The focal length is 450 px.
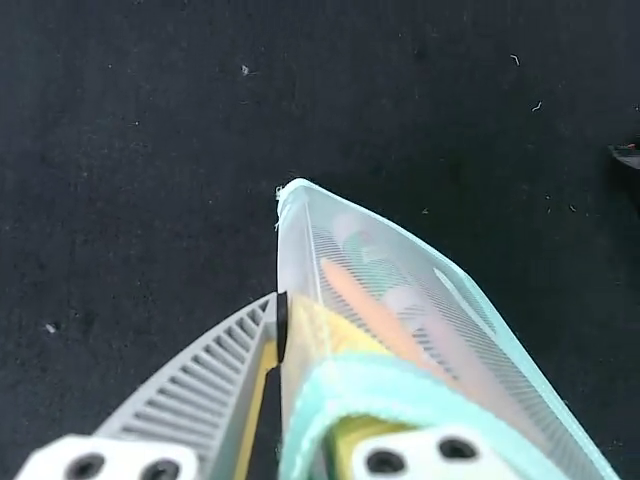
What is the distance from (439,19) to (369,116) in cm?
5.4

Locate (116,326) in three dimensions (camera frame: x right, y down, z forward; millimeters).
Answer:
(-88, 43, 209)

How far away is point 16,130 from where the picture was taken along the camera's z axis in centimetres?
19.7

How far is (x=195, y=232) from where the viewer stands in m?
0.21

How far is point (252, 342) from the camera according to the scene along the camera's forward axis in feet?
0.35

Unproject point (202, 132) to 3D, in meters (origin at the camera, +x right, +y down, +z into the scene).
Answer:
(-0.048, -0.045, 0.204)

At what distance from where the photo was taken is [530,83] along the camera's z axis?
21.6 centimetres

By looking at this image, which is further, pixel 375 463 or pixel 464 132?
pixel 464 132

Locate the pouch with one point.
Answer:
[420, 320]

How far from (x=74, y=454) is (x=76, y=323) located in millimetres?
155

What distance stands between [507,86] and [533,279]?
95 mm

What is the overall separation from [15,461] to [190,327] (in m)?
0.10

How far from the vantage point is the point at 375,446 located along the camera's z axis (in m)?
0.07

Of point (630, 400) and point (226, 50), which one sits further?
point (630, 400)

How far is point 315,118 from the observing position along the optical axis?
0.21 metres

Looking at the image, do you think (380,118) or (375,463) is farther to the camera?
(380,118)

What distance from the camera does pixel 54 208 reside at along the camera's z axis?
0.661ft

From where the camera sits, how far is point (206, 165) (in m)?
0.21
